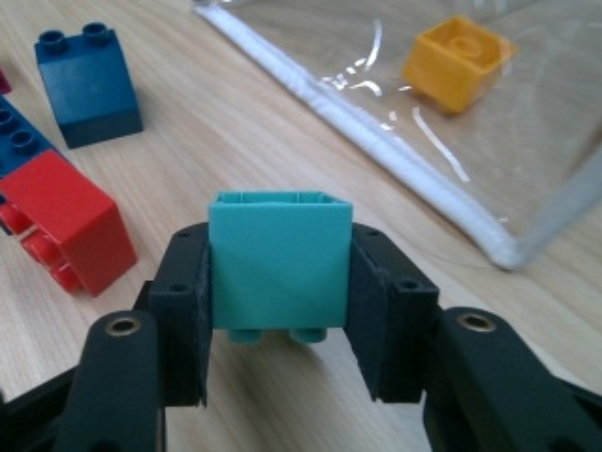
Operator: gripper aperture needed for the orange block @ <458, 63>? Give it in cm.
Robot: Approx. 3cm.
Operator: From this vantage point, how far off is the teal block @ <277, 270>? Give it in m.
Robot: Approx. 0.09m.
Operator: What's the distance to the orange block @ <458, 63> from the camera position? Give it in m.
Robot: Approx. 0.16m.
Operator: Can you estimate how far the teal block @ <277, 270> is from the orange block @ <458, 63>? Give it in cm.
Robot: Approx. 13cm.
